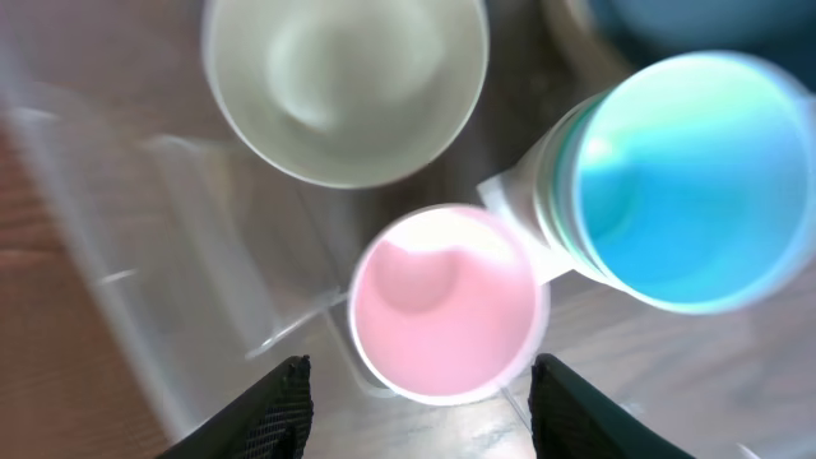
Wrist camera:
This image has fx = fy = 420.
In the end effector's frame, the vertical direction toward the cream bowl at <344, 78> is up.
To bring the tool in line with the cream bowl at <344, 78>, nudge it left.
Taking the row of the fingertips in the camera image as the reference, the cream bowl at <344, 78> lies above it.
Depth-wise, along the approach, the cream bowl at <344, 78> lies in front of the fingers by 16.5 cm.
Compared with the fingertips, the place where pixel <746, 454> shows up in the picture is lower.
